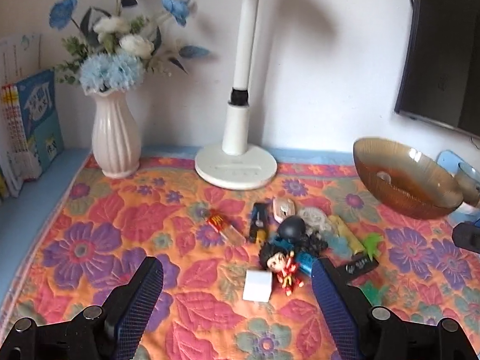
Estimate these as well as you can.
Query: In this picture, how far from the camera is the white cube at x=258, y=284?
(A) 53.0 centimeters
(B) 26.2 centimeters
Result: B
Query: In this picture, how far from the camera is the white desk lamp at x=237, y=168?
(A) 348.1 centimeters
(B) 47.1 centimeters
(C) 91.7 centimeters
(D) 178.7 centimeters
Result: B
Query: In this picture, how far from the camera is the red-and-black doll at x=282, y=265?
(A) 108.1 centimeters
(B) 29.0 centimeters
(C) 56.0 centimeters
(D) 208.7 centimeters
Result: B
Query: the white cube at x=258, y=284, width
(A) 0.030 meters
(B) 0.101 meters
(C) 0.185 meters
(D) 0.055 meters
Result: A
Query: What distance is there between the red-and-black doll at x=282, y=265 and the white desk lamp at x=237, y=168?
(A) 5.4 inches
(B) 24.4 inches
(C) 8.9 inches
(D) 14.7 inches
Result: C
